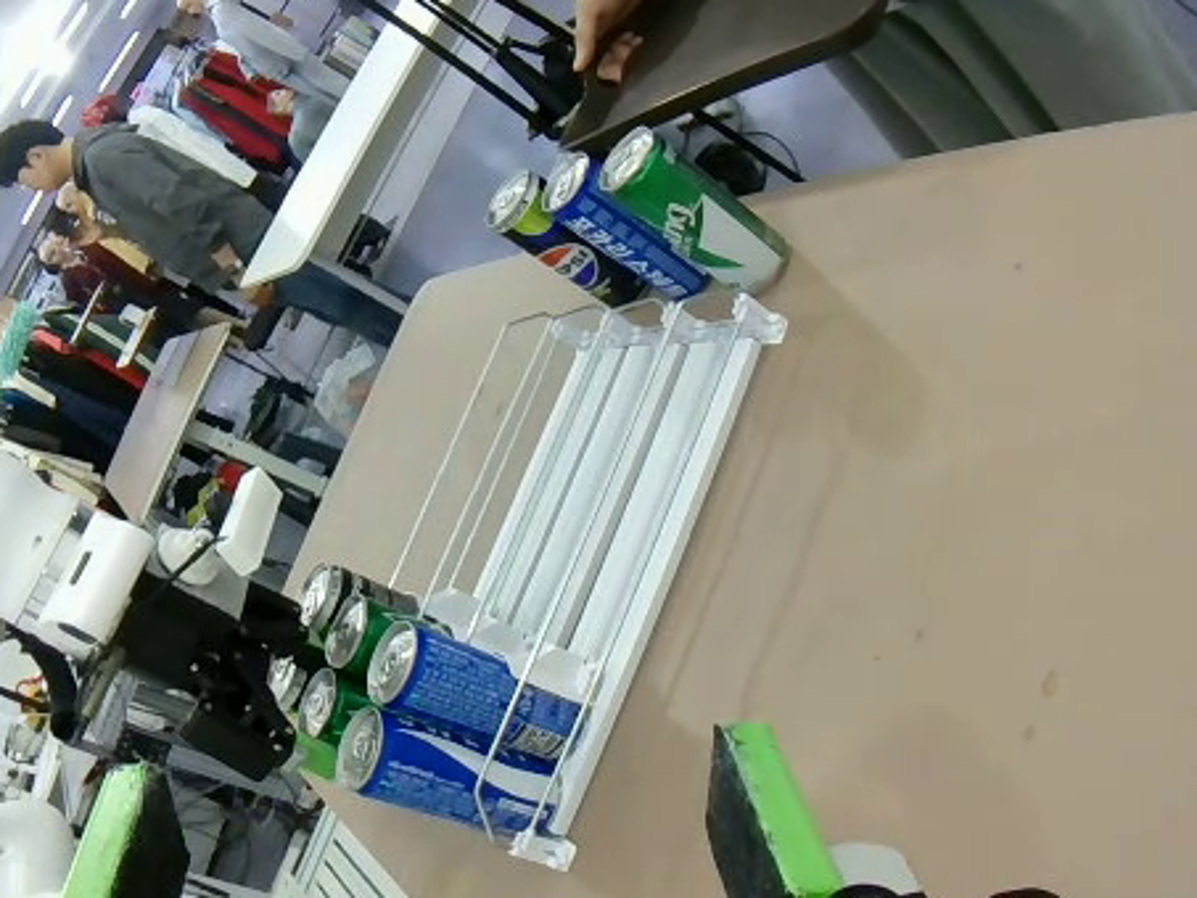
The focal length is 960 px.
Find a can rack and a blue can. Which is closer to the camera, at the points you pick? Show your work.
Can rack: pixel (593, 479), depth ≈ 70.2 cm
Blue can: pixel (574, 199), depth ≈ 63.8 cm
Compare the depths: 63.8 < 70.2
Answer: blue can
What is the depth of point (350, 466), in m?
1.16
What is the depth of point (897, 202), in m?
0.55
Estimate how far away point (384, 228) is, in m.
4.06
